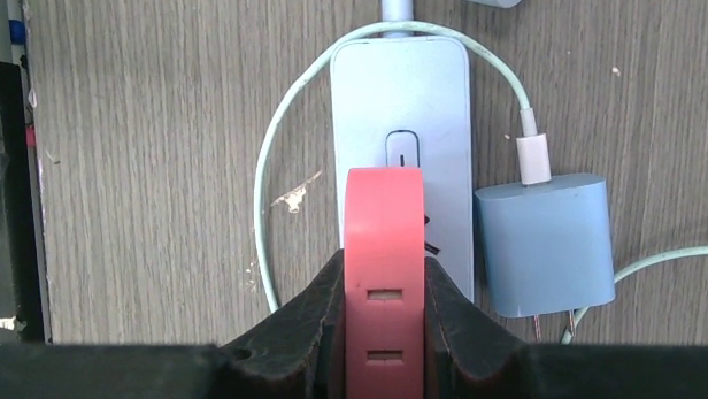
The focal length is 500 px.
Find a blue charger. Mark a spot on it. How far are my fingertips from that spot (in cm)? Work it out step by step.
Where the fingertips would meet: pixel (386, 263), depth ≈ 14.9 cm
Blue charger: pixel (545, 222), depth ≈ 16.1 cm
Ahead = object depth - fingertip depth = 16.1 - 14.9 = 1.2 cm
Right of the fingertips ≈ 5.1 cm
Down from the fingertips ≈ -1.2 cm
Total distance = sqrt(ahead^2 + right^2 + down^2) = sqrt(1.2^2 + 5.1^2 + (-1.2)^2) = 5.4 cm
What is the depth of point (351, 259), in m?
0.105
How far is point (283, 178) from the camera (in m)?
0.189
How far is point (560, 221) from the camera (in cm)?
16.1
